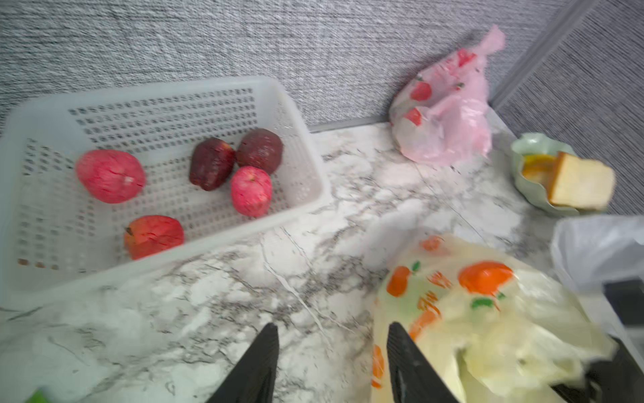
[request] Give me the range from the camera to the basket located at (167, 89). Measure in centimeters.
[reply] Maybe 33.9 cm.
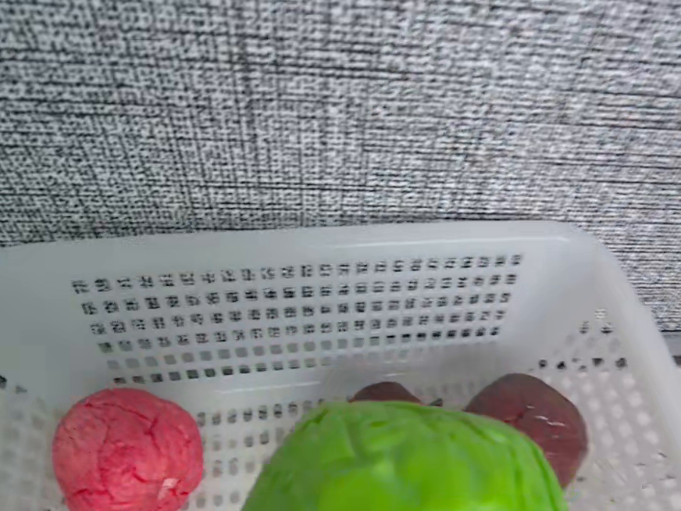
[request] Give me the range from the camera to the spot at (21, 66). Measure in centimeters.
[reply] Maybe 25.1 cm.
